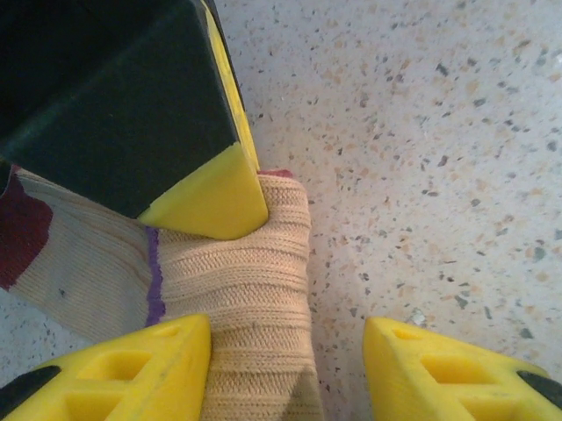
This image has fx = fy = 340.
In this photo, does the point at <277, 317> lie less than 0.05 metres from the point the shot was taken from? No.
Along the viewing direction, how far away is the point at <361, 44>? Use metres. Estimated at 0.136 metres.
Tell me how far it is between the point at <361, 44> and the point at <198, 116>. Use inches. Somewhere around 3.6 inches.
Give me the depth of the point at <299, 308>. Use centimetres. It's 10.0 centimetres away.
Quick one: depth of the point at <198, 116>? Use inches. I'd estimate 2.9 inches.
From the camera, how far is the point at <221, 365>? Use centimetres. The camera is 9.2 centimetres from the point at <221, 365>.
